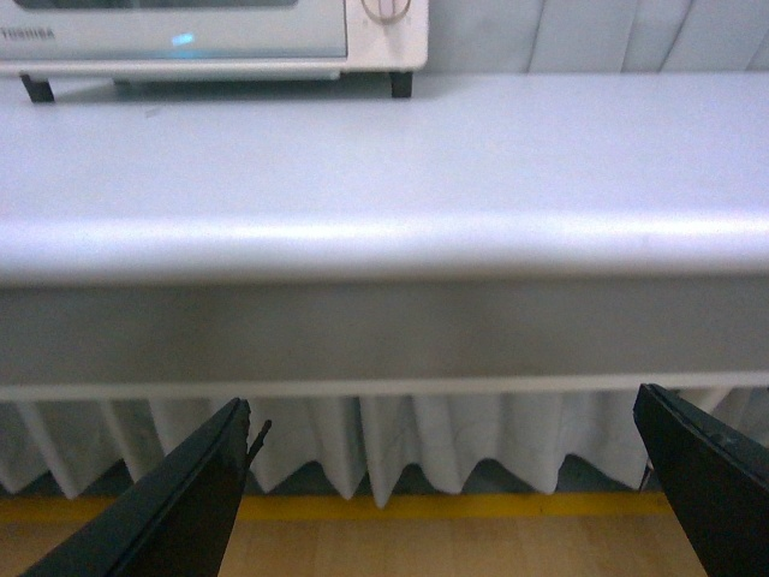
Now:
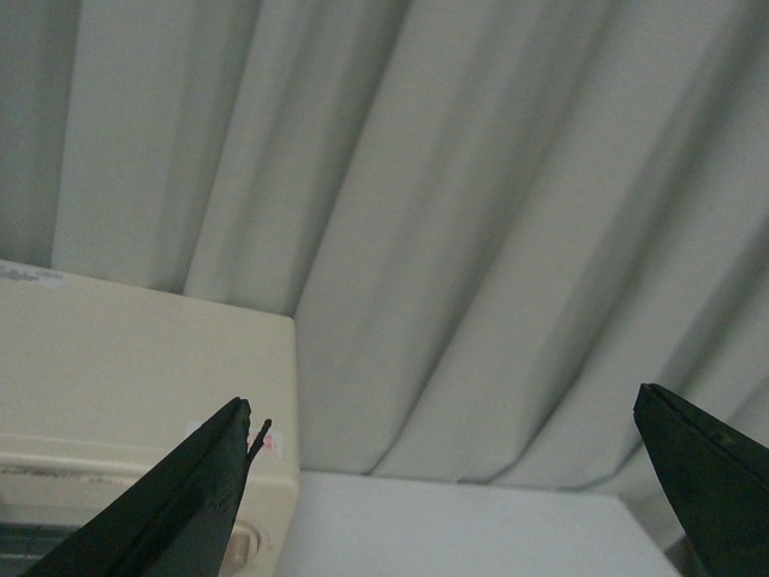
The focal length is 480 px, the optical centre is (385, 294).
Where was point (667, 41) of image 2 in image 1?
out of view
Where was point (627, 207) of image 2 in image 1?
out of view
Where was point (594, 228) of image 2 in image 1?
out of view
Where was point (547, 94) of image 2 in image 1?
out of view
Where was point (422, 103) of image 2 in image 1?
out of view
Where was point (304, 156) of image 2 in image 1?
out of view
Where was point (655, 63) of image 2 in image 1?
out of view
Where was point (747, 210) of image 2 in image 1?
out of view
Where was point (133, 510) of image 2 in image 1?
on the gripper
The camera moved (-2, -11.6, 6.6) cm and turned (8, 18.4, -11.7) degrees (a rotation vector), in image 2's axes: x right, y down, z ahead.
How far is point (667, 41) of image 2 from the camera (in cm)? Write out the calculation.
Same point in image 1: out of view, so can't triangulate
Depth ≈ 37.0 cm
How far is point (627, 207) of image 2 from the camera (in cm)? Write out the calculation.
Same point in image 1: out of view, so can't triangulate
Depth ≈ 43.9 cm
